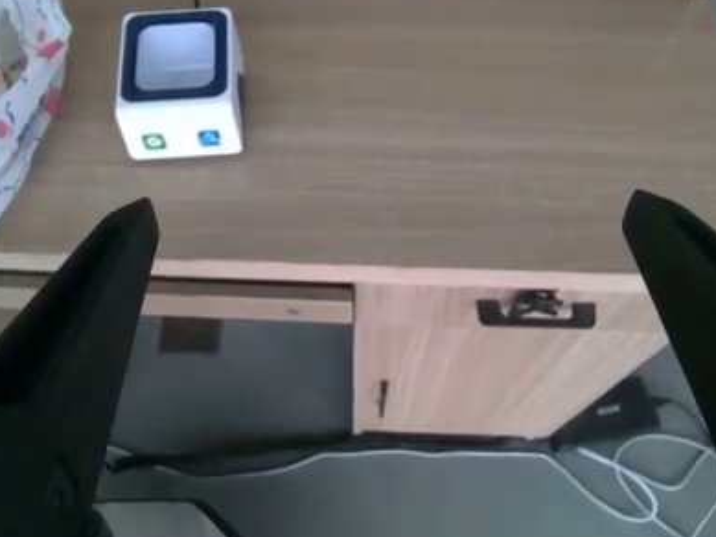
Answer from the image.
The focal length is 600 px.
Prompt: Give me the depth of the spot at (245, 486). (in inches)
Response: I'd estimate 41.9 in.

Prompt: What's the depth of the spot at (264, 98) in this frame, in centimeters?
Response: Approximately 55.2 cm.

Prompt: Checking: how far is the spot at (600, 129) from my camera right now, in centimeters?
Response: I'd say 55.2 cm.

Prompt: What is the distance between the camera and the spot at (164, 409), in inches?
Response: About 44.1 in.

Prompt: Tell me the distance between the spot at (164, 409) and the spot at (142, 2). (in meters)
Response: Close to 0.756 m.

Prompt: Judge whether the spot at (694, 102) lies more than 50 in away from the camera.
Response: No

